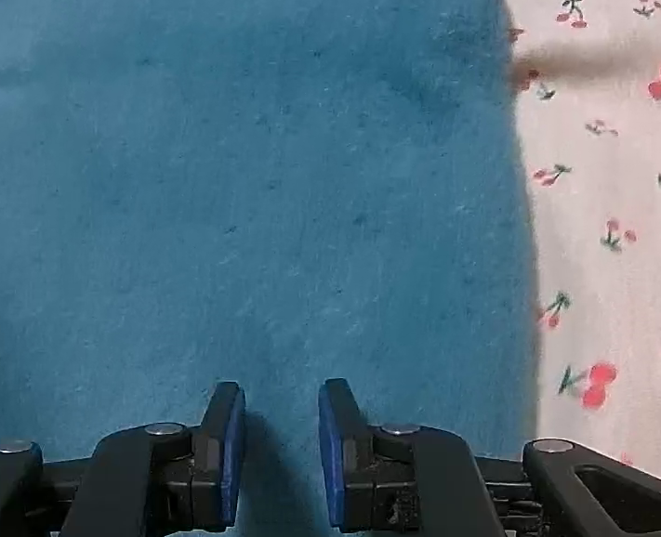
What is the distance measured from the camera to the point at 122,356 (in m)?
0.187

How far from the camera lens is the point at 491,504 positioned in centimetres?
7.7

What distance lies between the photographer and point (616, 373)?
6.25 inches

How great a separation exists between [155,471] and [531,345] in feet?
0.364

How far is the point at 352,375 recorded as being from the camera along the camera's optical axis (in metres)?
0.172

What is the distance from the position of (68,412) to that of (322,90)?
0.130 meters

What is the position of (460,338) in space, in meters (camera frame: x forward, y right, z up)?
(0.170, 0.032, -0.017)

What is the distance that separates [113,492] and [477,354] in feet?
0.357

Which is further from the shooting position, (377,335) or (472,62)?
(472,62)

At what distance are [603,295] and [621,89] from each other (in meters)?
0.093

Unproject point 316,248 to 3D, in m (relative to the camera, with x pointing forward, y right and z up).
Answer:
(0.193, -0.004, 0.006)

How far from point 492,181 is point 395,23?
72mm

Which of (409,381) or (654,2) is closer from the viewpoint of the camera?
(409,381)

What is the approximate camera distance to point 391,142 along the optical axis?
21.0 cm

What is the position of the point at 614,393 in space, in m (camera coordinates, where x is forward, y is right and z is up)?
(0.156, 0.069, -0.031)

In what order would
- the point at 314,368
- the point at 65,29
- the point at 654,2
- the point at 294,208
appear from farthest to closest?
1. the point at 65,29
2. the point at 654,2
3. the point at 294,208
4. the point at 314,368

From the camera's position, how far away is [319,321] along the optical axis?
18.2 cm

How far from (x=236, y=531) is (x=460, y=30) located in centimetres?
16.9

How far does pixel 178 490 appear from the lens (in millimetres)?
89

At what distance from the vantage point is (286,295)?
18.8cm

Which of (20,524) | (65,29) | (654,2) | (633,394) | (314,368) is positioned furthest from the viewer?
(65,29)

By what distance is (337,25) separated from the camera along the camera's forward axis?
0.770 feet

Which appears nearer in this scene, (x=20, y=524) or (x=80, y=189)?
(x=20, y=524)
